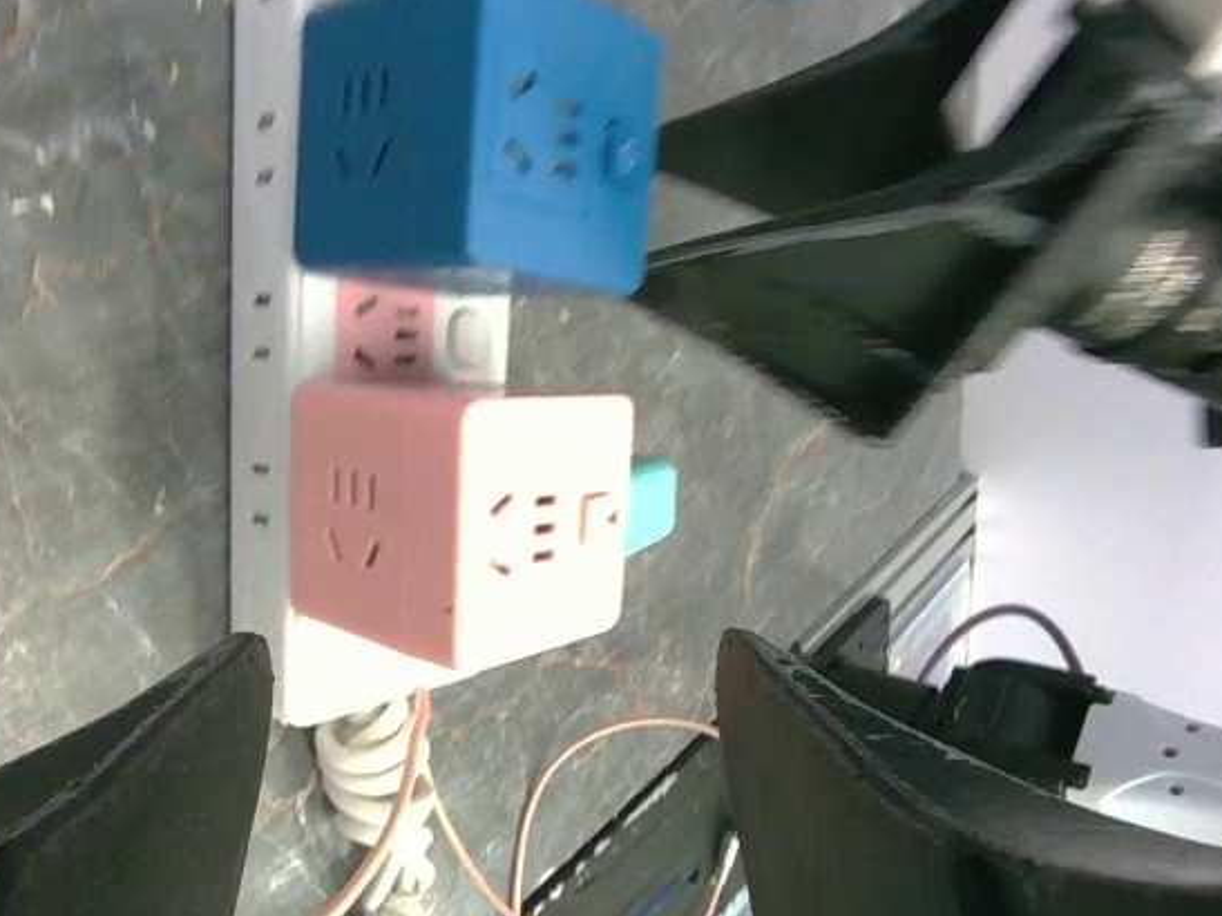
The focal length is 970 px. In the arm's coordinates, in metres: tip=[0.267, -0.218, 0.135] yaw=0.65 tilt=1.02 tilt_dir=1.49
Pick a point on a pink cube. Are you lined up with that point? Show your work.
Pink cube: pixel (459, 528)
Spot straight below the gripper: (103, 542)
Offset right in the picture ≈ 0.037 m
Offset up in the picture ≈ 0.009 m
Picture right, in the arm's axes = (cos(yaw), sin(yaw)) = (cos(0.65), sin(0.65)) = (0.796, 0.605)
Picture up, in the arm's axes = (-sin(yaw), cos(yaw)) = (-0.605, 0.796)
Move = offset right × picture right + offset up × picture up = 0.037 × (0.796, 0.605) + 0.009 × (-0.605, 0.796) = (0.024, 0.030) m
Goal = tip + move = (0.267, -0.218) + (0.024, 0.030) = (0.291, -0.188) m
Length of the move = √(0.024² + 0.030²) = 0.038 m
Lined up (within 0.02 m)? 0.038 ≥ 0.02, so no
